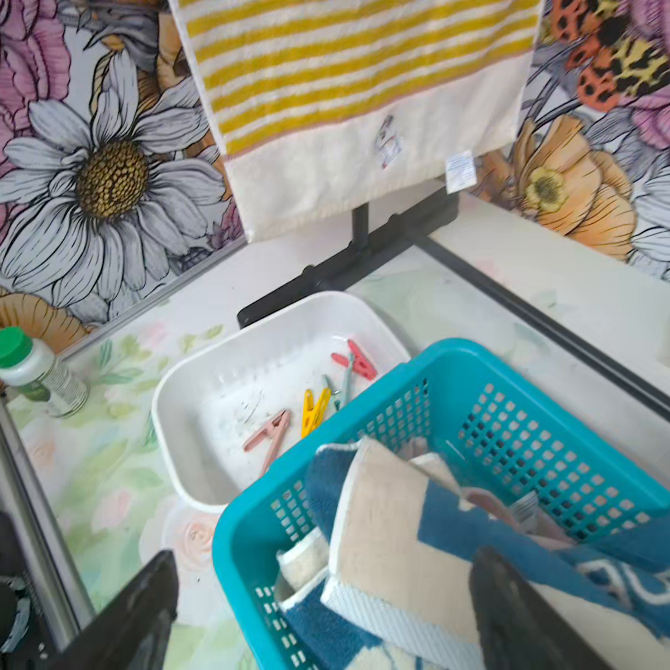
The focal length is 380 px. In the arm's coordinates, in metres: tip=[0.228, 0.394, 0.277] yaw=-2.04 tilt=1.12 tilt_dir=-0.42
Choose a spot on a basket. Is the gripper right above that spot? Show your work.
Basket: at (435, 355)
Where the gripper would land: (349, 618)
Gap right in the picture ≈ 0.080 m
Gap up in the picture ≈ 0.175 m
Picture right, in the arm's axes = (cos(yaw), sin(yaw)) = (cos(-2.04), sin(-2.04)) = (-0.452, -0.892)
Picture up, in the arm's axes = (-sin(yaw), cos(yaw)) = (0.892, -0.452)
Move = gap right * picture right + gap up * picture up = 0.080 * (-0.452, -0.892) + 0.175 * (0.892, -0.452) = (0.120, -0.150) m
New position = tip + move = (0.228, 0.394) + (0.120, -0.150) = (0.348, 0.244) m
Distance to move = sqrt(0.120^2 + (-0.150)^2) = 0.192 m
Lined up (within 0.02 m)? 0.192 >= 0.02, so no
